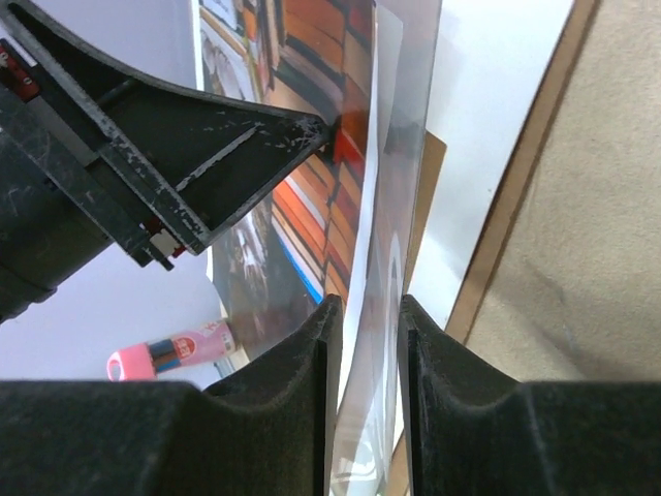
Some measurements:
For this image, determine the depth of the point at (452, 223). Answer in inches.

6.1 in

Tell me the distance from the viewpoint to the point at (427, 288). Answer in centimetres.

17.7 cm

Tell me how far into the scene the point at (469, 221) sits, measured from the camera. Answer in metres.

0.147 m

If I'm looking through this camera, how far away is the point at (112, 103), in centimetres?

16.6 cm

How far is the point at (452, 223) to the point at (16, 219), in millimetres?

152 mm

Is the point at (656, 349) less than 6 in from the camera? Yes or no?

yes

